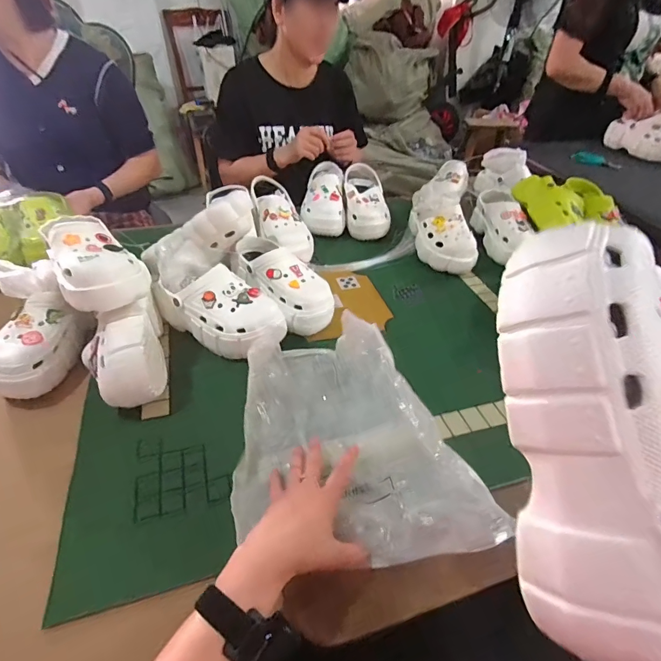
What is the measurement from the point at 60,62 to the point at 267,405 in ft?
3.644

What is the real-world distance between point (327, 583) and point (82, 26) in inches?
73.82

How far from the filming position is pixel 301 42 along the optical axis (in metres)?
1.034

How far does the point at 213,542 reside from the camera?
0.454m

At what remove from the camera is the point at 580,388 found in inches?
7.93

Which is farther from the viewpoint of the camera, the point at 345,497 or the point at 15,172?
the point at 15,172

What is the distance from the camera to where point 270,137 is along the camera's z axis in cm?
114.7

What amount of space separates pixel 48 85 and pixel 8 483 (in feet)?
3.368

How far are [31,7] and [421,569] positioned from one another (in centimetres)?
140.4

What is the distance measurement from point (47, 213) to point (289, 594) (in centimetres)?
89.1

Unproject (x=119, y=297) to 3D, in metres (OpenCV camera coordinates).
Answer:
(-0.299, -0.047, 0.567)

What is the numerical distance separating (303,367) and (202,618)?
0.375 m

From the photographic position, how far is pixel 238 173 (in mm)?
1163

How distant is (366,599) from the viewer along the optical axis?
417 mm

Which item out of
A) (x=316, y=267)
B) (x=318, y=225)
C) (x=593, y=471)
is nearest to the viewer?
(x=593, y=471)

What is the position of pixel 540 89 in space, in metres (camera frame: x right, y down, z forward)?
(0.831, -0.953, 1.585)

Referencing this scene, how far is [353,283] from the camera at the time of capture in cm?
86.7

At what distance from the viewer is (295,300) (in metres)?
0.691

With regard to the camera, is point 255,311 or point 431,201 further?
point 431,201

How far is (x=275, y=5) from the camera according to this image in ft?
3.282

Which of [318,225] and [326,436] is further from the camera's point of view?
[318,225]

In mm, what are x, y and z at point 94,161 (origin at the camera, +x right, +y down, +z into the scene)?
(-647, -464, 1098)

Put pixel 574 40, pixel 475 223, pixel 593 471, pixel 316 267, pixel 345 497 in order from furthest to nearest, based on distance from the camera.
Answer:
1. pixel 574 40
2. pixel 475 223
3. pixel 316 267
4. pixel 345 497
5. pixel 593 471
